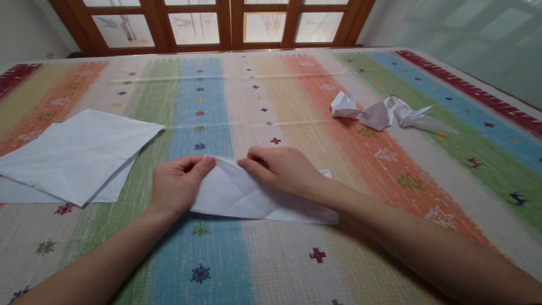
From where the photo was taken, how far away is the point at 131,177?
37.7 centimetres

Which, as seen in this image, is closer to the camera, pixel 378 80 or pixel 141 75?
pixel 141 75

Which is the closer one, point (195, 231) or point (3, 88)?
point (195, 231)

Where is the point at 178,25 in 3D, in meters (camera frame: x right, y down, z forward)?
(-0.787, -1.432, 1.659)

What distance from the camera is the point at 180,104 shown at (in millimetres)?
507

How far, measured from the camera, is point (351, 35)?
207.6cm

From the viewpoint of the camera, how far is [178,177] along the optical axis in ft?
0.97

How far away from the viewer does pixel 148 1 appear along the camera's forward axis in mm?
1392

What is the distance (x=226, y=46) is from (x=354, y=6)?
120.5cm

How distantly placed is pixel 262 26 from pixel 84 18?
1.49 meters

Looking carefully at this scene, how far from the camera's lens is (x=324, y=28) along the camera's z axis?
6.409 ft

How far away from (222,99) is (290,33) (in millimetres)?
1938

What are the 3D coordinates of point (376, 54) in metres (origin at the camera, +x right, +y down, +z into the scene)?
(0.371, -0.453, 0.779)

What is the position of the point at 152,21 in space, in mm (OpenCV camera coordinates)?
(-972, -1419, 1564)

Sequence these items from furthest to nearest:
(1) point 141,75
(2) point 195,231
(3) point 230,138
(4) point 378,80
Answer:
(4) point 378,80
(1) point 141,75
(3) point 230,138
(2) point 195,231

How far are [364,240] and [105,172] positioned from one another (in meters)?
0.40

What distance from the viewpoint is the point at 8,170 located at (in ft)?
1.17

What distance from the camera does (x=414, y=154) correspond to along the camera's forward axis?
1.577 ft

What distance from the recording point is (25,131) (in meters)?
0.42

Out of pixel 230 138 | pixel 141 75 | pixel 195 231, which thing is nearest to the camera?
pixel 195 231

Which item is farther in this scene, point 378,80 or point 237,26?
point 237,26

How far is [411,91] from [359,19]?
1.93 meters

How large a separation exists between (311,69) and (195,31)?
173.3cm
